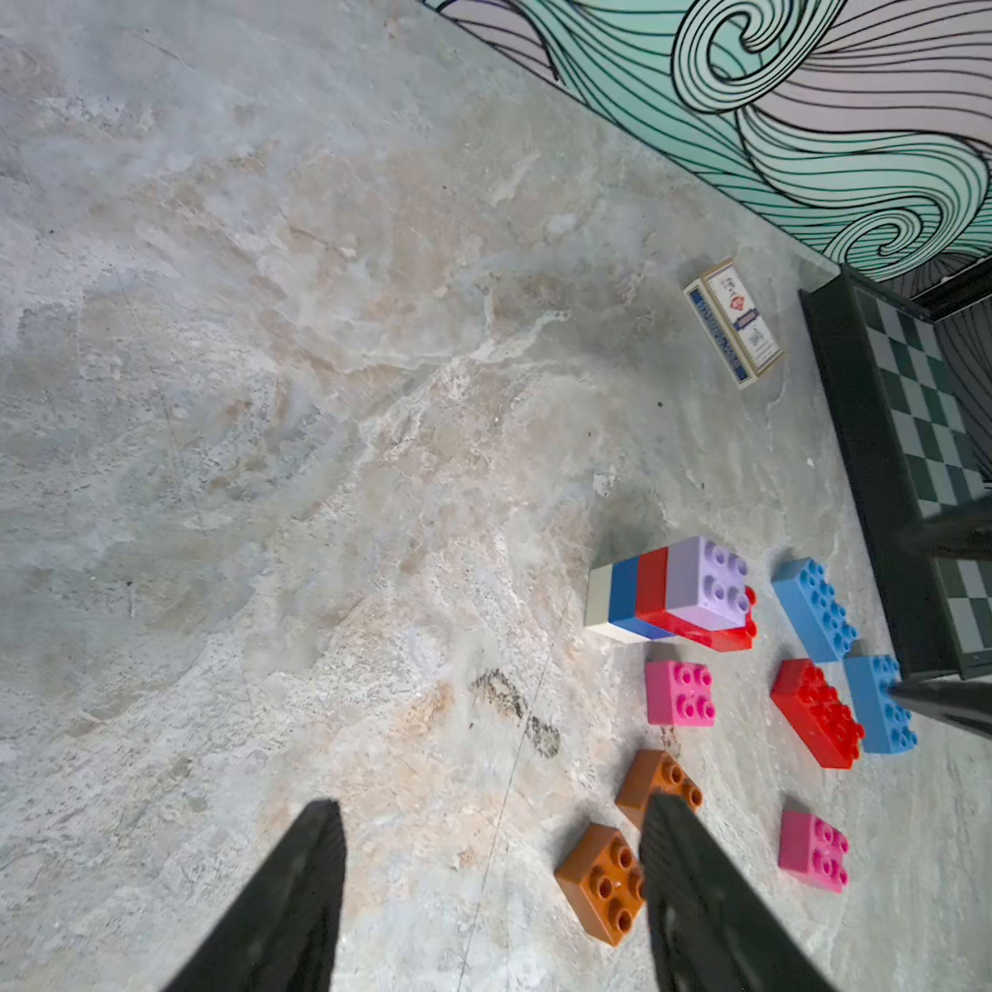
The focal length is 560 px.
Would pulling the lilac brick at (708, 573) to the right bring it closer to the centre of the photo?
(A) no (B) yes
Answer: A
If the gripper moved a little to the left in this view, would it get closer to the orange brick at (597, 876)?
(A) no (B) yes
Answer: A
